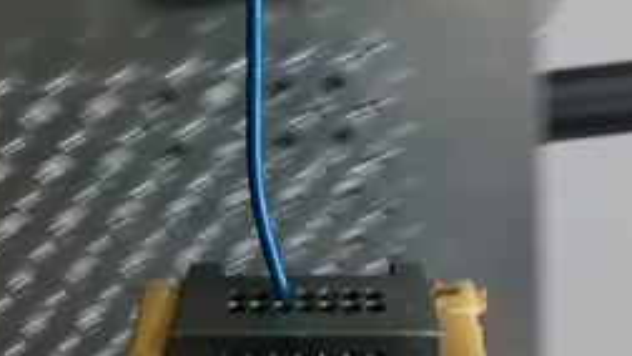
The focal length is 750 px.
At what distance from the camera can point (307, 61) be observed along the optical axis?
0.833ft

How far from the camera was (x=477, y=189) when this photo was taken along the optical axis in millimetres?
275

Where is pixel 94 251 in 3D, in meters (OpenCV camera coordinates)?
(-0.080, 0.027, 0.269)

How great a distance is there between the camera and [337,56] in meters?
0.254

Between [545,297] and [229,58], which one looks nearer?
[229,58]

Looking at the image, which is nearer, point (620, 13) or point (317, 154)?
point (317, 154)

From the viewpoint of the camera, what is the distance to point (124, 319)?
280 mm

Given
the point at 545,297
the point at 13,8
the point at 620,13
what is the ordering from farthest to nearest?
the point at 545,297
the point at 620,13
the point at 13,8

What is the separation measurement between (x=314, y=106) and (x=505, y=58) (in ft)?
0.219

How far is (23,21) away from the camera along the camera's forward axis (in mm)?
240

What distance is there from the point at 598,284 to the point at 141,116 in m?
0.205

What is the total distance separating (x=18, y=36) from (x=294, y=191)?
0.104 metres

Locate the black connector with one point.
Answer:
(304, 322)

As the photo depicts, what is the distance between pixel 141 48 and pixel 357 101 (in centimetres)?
7.4

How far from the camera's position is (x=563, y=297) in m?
0.325

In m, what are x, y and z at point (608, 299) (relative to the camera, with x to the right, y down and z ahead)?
(0.127, 0.053, 0.330)

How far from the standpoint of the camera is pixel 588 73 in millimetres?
298

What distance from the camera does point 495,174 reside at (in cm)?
27.4
